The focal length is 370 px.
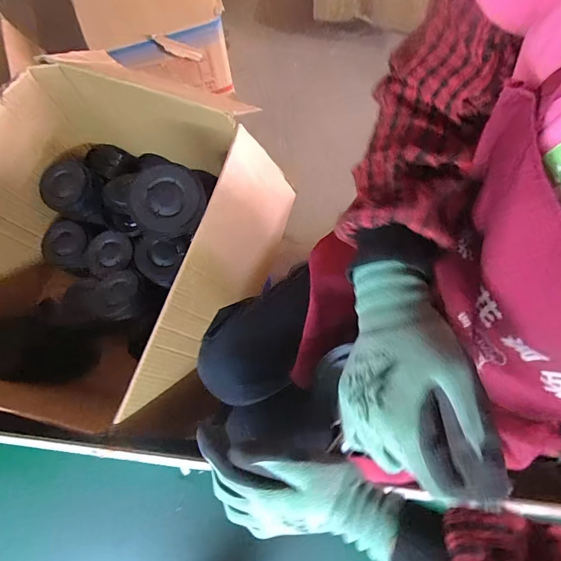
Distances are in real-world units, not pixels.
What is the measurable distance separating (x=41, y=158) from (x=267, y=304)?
0.743 metres

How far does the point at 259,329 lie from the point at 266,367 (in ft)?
0.155

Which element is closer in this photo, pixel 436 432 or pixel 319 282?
pixel 436 432

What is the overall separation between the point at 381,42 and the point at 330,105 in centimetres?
30.4

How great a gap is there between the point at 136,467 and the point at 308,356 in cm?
29.2

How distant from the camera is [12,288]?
0.858 meters

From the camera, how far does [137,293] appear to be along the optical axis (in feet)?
2.535

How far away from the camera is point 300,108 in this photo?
156.4cm

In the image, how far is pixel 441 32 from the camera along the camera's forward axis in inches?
10.80

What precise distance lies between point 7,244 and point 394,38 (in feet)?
5.210

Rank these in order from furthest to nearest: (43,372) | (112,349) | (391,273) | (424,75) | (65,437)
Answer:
(112,349) → (43,372) → (65,437) → (424,75) → (391,273)

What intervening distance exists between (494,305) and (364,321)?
89 mm

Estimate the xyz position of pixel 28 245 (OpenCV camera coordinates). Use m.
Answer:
(-0.609, -0.084, 0.887)

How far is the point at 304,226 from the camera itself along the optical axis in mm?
1787

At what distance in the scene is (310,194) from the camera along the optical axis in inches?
70.22

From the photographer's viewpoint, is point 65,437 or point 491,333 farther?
point 65,437

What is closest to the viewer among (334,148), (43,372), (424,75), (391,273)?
(391,273)

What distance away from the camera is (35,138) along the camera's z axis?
2.681ft

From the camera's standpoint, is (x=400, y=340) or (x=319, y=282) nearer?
(x=400, y=340)

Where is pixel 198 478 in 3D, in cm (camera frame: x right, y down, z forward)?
(-11.2, 27.0, 50.1)

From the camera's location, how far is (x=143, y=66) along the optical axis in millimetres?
1262

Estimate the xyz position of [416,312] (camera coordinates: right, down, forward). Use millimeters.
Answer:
(89, 21, 240)

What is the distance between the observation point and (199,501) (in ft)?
1.628
